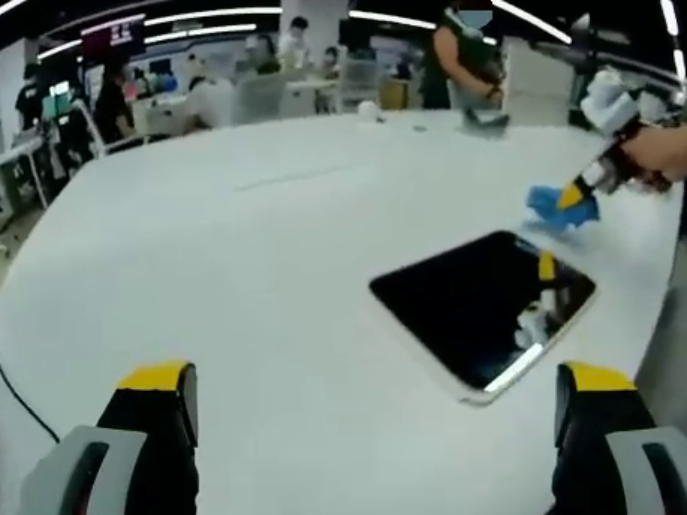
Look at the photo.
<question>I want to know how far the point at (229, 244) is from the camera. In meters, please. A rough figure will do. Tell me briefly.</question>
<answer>The point at (229, 244) lies at roughly 0.38 meters from the camera.</answer>
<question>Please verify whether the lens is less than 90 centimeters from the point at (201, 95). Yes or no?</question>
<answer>No</answer>
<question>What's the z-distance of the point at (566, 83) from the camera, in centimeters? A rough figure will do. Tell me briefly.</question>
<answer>The depth of the point at (566, 83) is 120 centimeters.</answer>
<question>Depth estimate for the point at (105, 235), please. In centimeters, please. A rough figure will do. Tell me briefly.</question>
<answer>Looking through the camera, the point at (105, 235) is about 40 centimeters away.</answer>
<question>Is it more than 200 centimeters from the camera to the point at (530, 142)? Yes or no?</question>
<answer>No</answer>
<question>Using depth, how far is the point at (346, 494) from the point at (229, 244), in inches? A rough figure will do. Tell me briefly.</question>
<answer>Measured in 3D, the distance from the point at (346, 494) to the point at (229, 244) is 12 inches.</answer>
